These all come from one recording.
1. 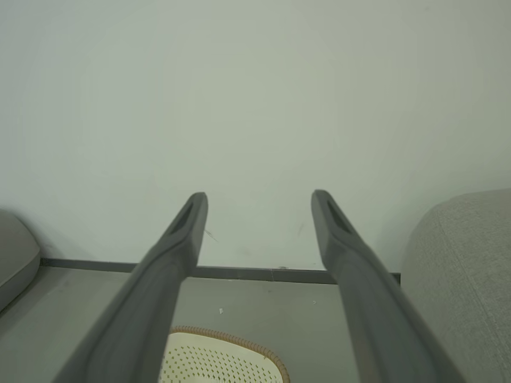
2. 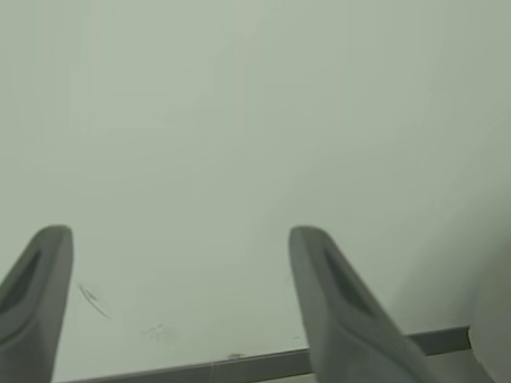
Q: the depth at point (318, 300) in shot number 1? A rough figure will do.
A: approx. 68cm
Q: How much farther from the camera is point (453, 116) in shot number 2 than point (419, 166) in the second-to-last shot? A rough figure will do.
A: 16cm
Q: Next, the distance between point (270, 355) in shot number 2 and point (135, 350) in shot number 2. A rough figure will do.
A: approx. 19cm
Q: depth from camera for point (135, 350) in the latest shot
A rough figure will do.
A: approx. 68cm
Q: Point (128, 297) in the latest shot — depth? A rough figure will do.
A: approx. 64cm
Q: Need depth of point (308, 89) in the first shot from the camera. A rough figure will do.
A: approx. 47cm
